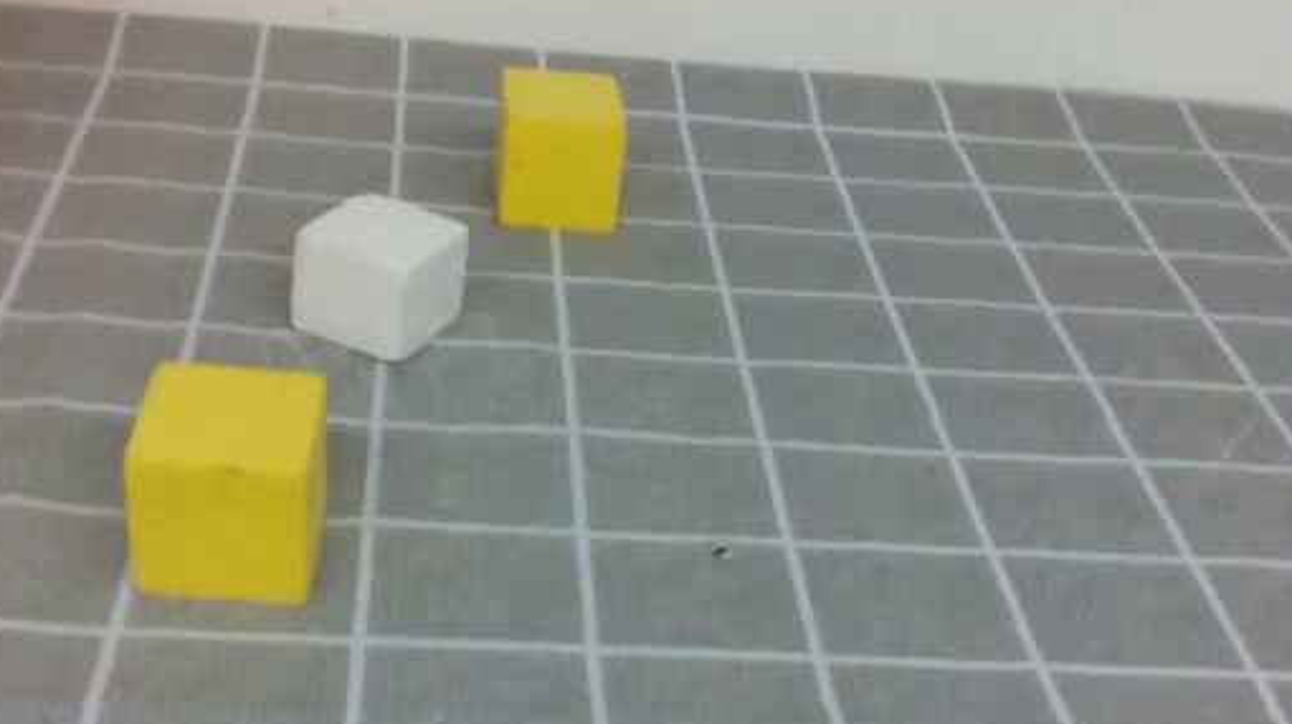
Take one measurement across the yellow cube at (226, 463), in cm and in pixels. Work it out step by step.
Physical span ~ 4.9 cm
Edge pixels: (217, 597), (233, 367)
Span in the image = sqrt((233 - 217)**2 + (597 - 367)**2) = 231 px
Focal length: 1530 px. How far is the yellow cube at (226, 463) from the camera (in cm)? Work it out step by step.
Depth = focal length * physical span / span in the image = 1530 * 4.9 / 231 = 32.5 cm
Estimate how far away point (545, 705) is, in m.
0.313
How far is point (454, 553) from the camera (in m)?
0.347
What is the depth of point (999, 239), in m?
0.501
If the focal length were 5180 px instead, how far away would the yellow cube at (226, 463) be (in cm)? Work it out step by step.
Depth = focal length * physical span / span in the image = 5180 * 4.9 / 231 = 109.9 cm
